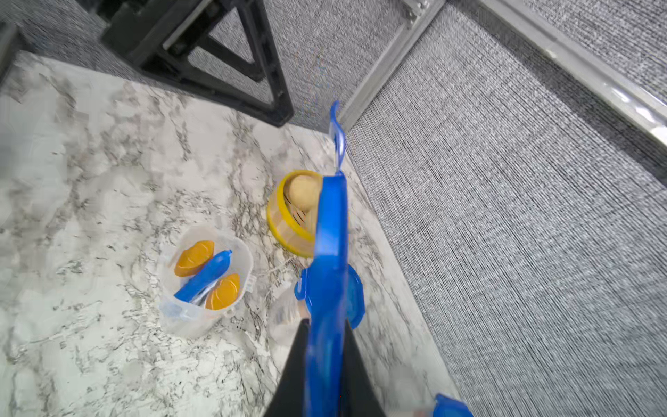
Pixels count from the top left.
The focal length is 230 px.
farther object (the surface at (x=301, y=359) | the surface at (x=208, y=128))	the surface at (x=208, y=128)
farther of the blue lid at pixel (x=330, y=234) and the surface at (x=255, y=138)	the surface at (x=255, y=138)
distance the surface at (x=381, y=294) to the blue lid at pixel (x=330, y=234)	0.494 m
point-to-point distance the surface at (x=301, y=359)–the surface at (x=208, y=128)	0.548 m
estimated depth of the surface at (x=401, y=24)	0.651 m
